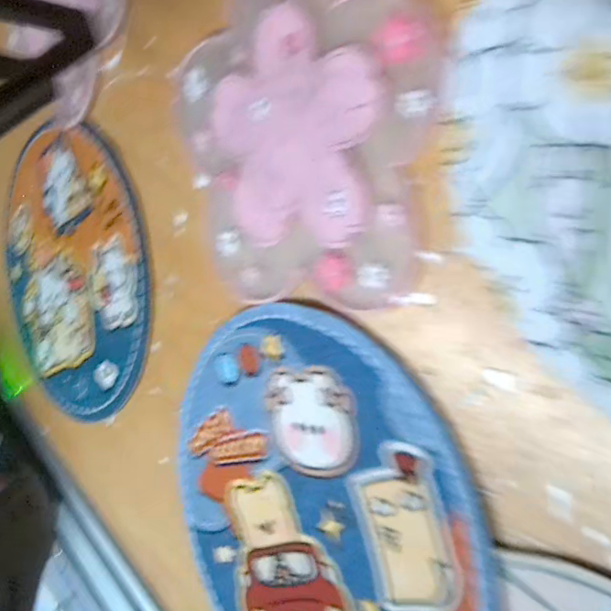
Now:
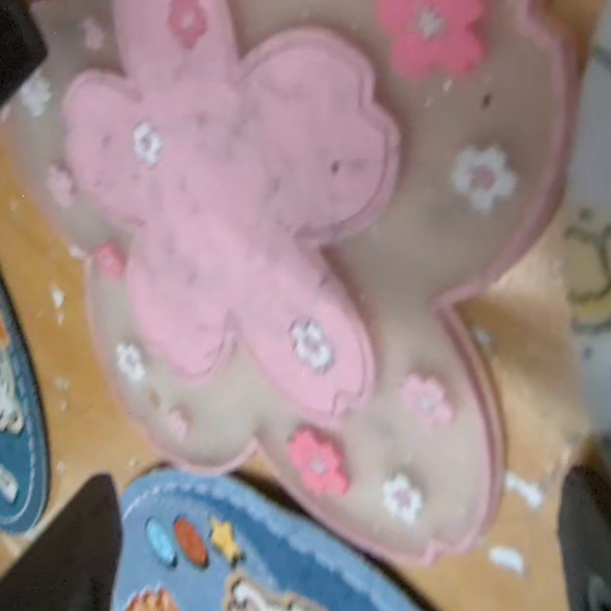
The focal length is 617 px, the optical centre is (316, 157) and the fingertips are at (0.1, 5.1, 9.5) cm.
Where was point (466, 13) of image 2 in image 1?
[412, 37]
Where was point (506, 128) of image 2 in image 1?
[425, 82]
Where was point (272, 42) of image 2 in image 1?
[333, 52]
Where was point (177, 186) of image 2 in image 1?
[274, 130]
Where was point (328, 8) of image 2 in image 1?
[358, 37]
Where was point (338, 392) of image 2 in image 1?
[348, 226]
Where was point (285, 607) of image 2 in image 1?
[306, 379]
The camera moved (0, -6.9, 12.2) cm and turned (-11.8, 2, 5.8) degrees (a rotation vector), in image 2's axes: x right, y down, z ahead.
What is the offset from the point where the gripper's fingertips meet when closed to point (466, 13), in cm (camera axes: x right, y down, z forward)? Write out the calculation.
In image 1: (412, 37)
Lens distortion: small, but non-square pixels can throw off triangulation
Depth by eye: about 8.8 cm
Right of the camera = (x - centre x) * depth / focal length = (466 - 316) * 8.8 / 617 = 2.1 cm
Down from the camera = (y - centre y) * depth / focal length = (13 - 157) * 8.8 / 617 = -2.1 cm
From the fingertips = (right, down, depth) - fingertips = (2.1, -2.1, 8.8) - (0.1, 5.1, 9.5) = (2.0, -7.2, -0.7) cm
Would the fingertips close on that exact spot? no
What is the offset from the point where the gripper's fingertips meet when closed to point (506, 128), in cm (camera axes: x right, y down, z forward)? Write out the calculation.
In image 1: (425, 82)
Lens distortion: small
Without the rotation = (425, 82) rotated by (11.8, -2, -5.8) degrees = (393, -61)
Disparity in y = -61 - 128 = -189 px
Pixels from centre = -61 - 157 = -218 px
Depth = (focal length * move down - pixels from centre * move ahead) / disparity = (617 * (-6.9) - (-218) * 12.2) / (-189) = (-4257.3 - (-2659.6)) / (-189) = -1597.7 / (-189) = 8.5 cm
Right of the camera = (x - centre x) * depth / focal length = (506 - 316) * 8.5 / 617 = 2.6 cm
Down from the camera = (y - centre y) * depth / focal length = (128 - 157) * 8.5 / 617 = -0.4 cm
From the fingertips = (right, down, depth) - fingertips = (2.6, -0.4, 8.5) - (0.1, 5.1, 9.5) = (2.5, -5.5, -1.0) cm
Would the fingertips close on that exact spot? no
